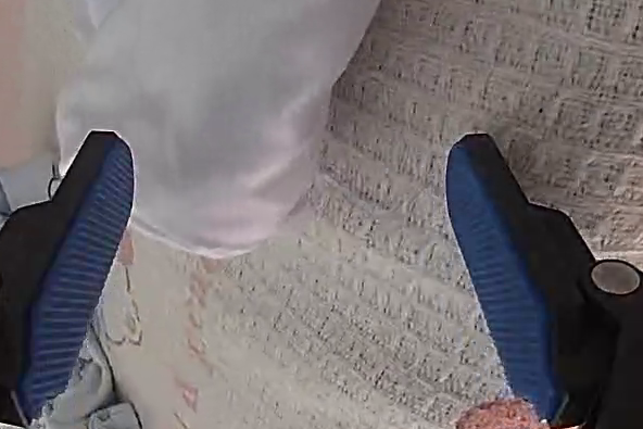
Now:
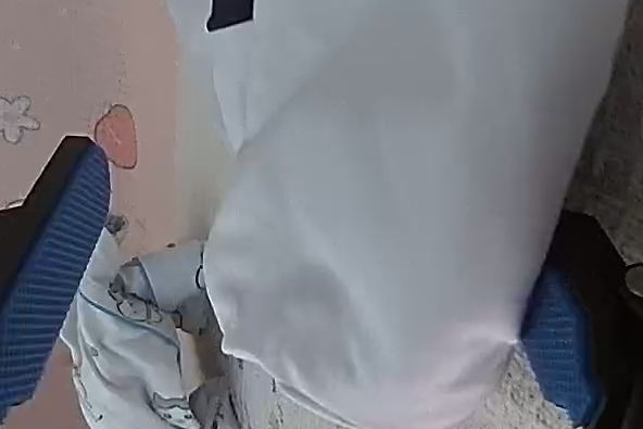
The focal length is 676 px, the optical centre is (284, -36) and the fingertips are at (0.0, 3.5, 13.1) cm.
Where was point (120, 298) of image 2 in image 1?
out of view
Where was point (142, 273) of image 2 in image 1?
out of view
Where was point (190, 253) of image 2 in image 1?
[41, 165]
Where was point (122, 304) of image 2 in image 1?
out of view
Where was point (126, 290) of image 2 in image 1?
out of view
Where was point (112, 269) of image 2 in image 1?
out of view
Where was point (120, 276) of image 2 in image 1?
out of view
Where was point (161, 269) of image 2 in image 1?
[15, 179]
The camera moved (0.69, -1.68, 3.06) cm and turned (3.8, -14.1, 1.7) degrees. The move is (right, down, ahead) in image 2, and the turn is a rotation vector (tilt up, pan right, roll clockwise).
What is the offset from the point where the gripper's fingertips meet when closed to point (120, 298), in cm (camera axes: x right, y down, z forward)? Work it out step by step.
Same point in image 1: out of view, so can't triangulate
Depth ≈ 32.5 cm
Right of the camera ≈ -8.9 cm
Down from the camera ≈ 18.0 cm
Offset = (right, down, depth) − fingertips = (-8.9, 18.0, 32.5) − (0.0, 3.5, 13.1) = (-8.9, 14.5, 19.4) cm
Would the fingertips close on that exact spot? no
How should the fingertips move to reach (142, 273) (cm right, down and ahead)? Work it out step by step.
Same point in image 1: out of view, so can't triangulate
Depth ≈ 34.1 cm
Right of the camera ≈ -7.9 cm
Down from the camera ≈ 17.1 cm
Offset = (right, down, depth) − fingertips = (-7.9, 17.1, 34.1) − (0.0, 3.5, 13.1) = (-7.9, 13.6, 21.0) cm
Would the fingertips close on that exact spot? no
